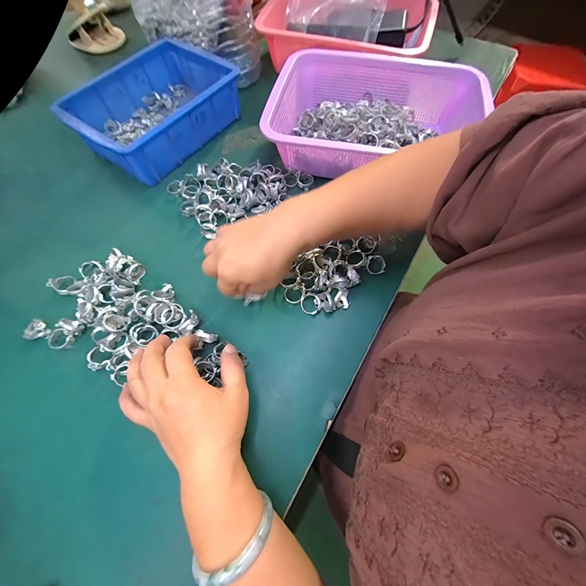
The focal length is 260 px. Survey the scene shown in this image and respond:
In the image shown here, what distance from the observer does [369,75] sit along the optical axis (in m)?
0.420

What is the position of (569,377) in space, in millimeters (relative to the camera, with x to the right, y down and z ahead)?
(143, 44, 135)

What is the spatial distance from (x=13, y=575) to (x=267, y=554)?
22.7 centimetres

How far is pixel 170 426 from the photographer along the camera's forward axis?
0.703 ft

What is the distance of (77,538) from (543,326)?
1.312ft

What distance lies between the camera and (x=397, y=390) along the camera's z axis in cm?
20.5

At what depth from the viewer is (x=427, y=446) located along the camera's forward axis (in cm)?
16.6

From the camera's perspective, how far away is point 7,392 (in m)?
0.296

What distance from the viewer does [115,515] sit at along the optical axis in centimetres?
24.3

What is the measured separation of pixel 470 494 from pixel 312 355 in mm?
182

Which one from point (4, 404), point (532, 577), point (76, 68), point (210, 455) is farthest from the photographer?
point (76, 68)

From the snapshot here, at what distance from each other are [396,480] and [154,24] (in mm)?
724

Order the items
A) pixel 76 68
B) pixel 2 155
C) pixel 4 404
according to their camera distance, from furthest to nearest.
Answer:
pixel 76 68
pixel 2 155
pixel 4 404

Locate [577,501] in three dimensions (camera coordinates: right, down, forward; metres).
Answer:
(0.120, 0.088, 0.110)

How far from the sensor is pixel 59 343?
0.311 m

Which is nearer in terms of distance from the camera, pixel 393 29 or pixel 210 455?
pixel 210 455

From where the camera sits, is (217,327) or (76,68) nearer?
(217,327)

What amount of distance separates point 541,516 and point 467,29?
5.821 feet

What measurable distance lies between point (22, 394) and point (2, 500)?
0.099 metres

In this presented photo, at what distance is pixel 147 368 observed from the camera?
0.237 m

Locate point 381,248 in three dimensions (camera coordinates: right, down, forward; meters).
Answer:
(0.122, -0.062, 0.361)

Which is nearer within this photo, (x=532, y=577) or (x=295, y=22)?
(x=532, y=577)

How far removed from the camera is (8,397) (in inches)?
11.53
